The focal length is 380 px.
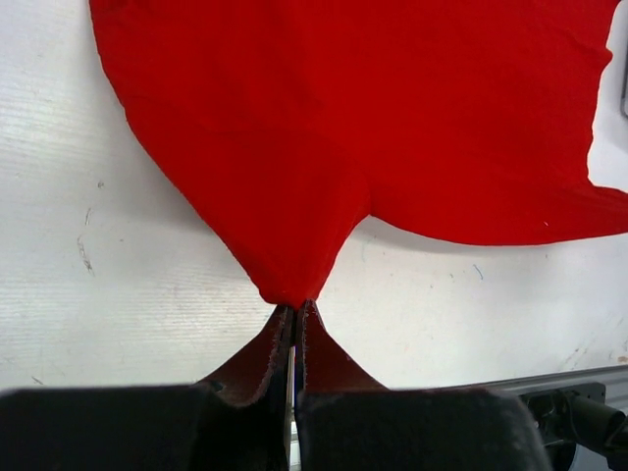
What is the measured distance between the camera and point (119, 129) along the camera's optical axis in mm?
262

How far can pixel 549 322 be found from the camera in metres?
0.523

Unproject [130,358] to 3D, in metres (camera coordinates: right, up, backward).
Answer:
(-0.137, -0.087, -0.274)

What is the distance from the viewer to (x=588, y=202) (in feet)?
1.564

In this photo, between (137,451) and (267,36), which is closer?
(137,451)

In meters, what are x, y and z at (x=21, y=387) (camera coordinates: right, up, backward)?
(-0.192, -0.095, -0.243)

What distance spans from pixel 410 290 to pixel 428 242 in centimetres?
5.5

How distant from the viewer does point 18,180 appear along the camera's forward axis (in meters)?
0.237

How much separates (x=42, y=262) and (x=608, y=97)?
0.721 m

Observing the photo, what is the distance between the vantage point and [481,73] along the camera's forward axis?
401mm

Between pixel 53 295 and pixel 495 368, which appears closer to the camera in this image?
pixel 53 295

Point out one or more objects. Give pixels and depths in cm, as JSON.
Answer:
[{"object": "cloth", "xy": [335, 128], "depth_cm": 33.0}]

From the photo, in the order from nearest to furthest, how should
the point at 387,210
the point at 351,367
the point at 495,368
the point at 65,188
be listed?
the point at 351,367 < the point at 65,188 < the point at 387,210 < the point at 495,368

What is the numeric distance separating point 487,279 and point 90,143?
421mm

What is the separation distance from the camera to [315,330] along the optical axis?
0.106m

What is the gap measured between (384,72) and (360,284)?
0.651 ft

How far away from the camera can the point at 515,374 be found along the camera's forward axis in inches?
19.42

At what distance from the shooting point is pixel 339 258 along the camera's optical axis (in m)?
0.353
